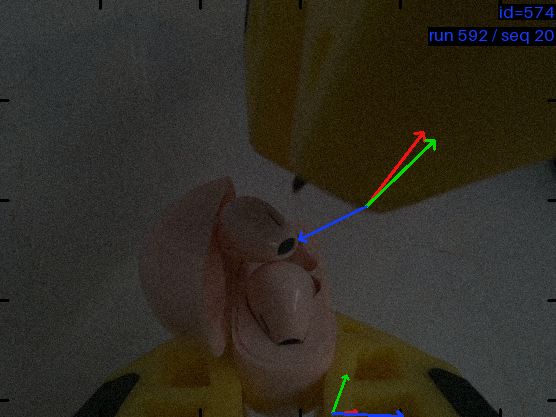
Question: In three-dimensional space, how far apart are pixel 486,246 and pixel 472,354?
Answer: about 98 millimetres

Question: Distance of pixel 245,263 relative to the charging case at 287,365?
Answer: about 23 millimetres

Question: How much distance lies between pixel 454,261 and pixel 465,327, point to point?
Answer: about 50 millimetres

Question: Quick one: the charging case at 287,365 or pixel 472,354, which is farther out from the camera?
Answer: pixel 472,354

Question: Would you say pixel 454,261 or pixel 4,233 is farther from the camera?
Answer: pixel 454,261

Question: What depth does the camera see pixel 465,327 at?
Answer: about 201 millimetres

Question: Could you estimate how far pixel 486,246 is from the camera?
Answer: about 256 millimetres

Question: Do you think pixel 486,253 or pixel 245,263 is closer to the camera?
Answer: pixel 245,263

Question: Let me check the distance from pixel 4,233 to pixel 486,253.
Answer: about 309 millimetres

